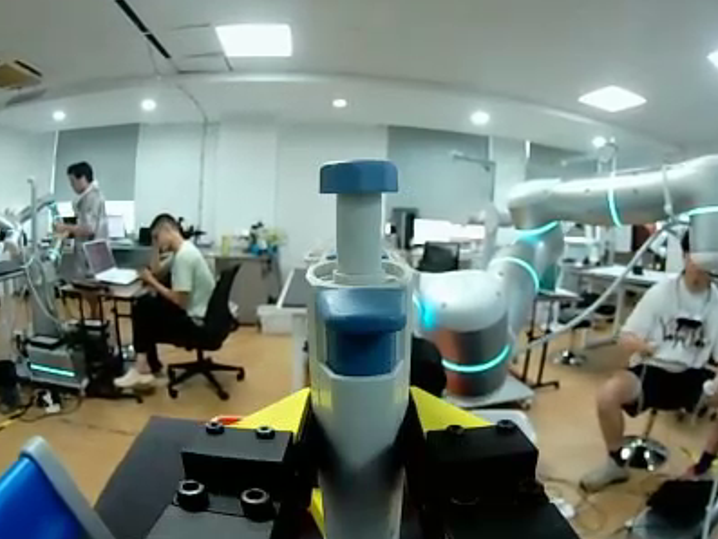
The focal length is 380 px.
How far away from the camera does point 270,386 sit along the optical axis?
2.563 m

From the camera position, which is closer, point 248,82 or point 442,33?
point 442,33

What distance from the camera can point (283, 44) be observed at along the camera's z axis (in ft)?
8.923

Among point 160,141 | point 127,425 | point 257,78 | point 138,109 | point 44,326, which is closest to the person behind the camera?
point 127,425

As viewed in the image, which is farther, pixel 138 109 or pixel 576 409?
pixel 138 109

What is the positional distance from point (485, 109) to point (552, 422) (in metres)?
3.611

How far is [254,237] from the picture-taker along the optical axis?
12.937 ft

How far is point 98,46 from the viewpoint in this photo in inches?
88.83

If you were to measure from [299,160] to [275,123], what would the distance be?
617 millimetres

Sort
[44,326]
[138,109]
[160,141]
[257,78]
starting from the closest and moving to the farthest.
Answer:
[44,326], [257,78], [138,109], [160,141]

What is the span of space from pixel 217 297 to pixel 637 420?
112.31 inches

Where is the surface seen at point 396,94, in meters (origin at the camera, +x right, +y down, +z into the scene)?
(0.427, -1.932, 3.941)

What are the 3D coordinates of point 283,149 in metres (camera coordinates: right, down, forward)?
(-1.064, -1.677, 5.122)

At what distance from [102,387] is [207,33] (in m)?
2.736

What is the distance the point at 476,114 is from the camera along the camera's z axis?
450.7 centimetres

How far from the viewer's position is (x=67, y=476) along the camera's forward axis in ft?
0.598

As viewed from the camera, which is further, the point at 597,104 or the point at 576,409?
the point at 597,104

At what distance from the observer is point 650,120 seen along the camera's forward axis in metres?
3.750

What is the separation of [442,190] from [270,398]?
4.261m

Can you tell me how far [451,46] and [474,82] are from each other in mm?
931

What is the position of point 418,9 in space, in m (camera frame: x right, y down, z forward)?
(0.422, -1.793, 2.202)

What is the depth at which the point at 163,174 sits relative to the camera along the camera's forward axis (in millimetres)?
4908

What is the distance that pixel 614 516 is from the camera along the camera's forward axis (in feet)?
3.665
